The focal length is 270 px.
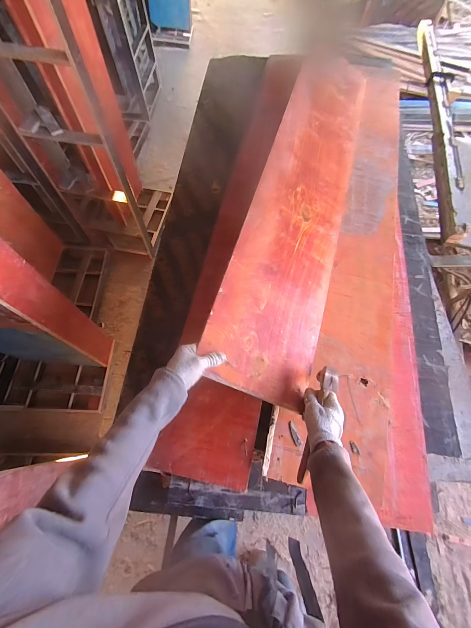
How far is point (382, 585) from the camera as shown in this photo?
323mm

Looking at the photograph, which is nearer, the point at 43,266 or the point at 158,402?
the point at 158,402

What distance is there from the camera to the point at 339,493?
42.2 centimetres

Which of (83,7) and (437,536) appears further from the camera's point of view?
(437,536)

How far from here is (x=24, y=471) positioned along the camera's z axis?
0.790m

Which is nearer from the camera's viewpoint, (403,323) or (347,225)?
(403,323)

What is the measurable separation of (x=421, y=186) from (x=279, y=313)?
2325 mm

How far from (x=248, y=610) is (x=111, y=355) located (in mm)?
1404

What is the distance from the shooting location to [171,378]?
0.474 meters

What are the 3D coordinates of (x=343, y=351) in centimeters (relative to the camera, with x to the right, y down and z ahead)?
(30.0, 10.5, 74.3)

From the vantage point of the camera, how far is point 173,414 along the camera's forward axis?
1.616 feet

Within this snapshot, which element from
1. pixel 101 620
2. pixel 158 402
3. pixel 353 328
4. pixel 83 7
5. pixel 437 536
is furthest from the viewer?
pixel 437 536

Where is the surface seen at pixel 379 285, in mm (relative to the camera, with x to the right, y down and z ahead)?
(443, -88, 824)

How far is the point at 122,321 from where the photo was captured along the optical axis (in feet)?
5.699

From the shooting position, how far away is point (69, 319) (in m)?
1.145

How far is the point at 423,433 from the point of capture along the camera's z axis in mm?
706

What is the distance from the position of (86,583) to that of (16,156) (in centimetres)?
179.4

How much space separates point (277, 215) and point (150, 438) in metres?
0.630

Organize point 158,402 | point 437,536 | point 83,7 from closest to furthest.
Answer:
point 158,402 < point 83,7 < point 437,536

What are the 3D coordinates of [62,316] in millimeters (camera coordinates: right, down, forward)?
(-706, 12, 1096)

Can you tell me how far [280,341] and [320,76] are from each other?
1.076 metres

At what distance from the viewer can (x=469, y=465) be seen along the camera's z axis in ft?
2.423

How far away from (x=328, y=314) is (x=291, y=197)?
36.3 cm
